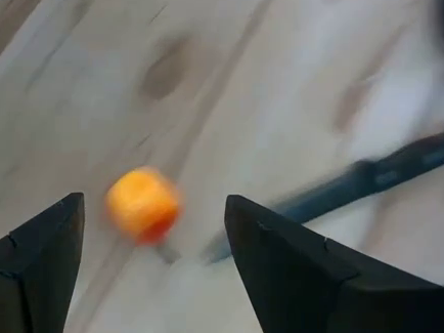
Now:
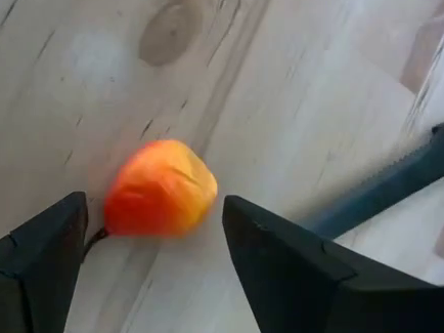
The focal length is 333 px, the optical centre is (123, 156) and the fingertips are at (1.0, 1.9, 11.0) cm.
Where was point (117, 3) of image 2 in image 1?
[129, 53]
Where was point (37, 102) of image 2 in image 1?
[62, 124]
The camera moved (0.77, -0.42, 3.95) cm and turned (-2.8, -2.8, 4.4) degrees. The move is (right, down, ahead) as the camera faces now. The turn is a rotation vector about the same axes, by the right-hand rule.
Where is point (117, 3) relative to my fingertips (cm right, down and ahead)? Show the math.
In image 1: (129, 53)
Lens distortion: small
With the camera's turn undone = (129, 53) rotated by (2.8, 2.8, -4.4) degrees = (137, 34)
Parallax in y = 34 - 3 = 31 px
Pixels from centre = 34 - 156 = -122 px
Depth = (focal length · move down - pixels from centre · move ahead) / parallax = (333 · (-0.42) - (-122) · 3.95) / 31 = (-139.86 - (-481.9)) / 31 = 342.04 / 31 = 11.0 cm
Right of the camera = (x - centre x) · depth / focal length = (117 - 123) · 11.0 / 333 = -0.2 cm
Down from the camera = (y - centre y) · depth / focal length = (3 - 156) · 11.0 / 333 = -5.1 cm
From the fingertips = (right, down, depth) - fingertips = (-0.2, -5.1, 11.0) - (1.0, 1.9, 11.0) = (-1.2, -7.0, 0.0) cm
Is that point where the fingertips would close? no
